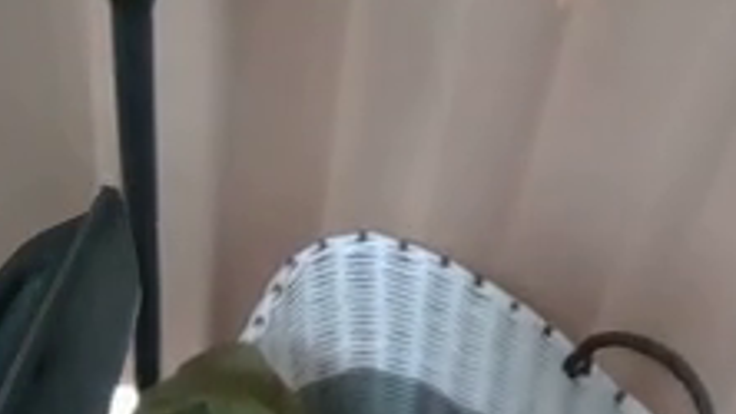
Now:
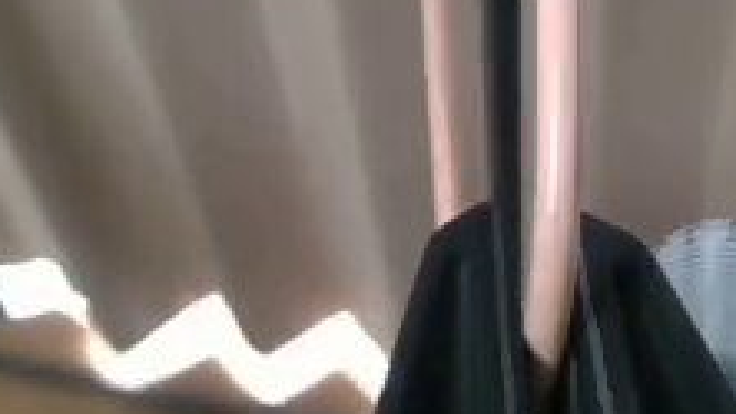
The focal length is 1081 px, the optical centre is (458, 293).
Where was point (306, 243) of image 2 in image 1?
out of view
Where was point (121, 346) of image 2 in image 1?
out of view
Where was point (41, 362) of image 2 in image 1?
out of view
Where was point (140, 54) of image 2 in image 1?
out of view
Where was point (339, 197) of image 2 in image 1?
out of view
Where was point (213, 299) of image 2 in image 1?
out of view
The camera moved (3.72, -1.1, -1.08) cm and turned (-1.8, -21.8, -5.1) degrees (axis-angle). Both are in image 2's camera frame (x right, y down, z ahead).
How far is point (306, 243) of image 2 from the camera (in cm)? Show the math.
Same point in image 1: out of view, so can't triangulate
Depth by eye ≈ 109.4 cm
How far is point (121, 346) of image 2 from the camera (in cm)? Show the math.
Same point in image 1: out of view, so can't triangulate
Depth by eye ≈ 125.4 cm
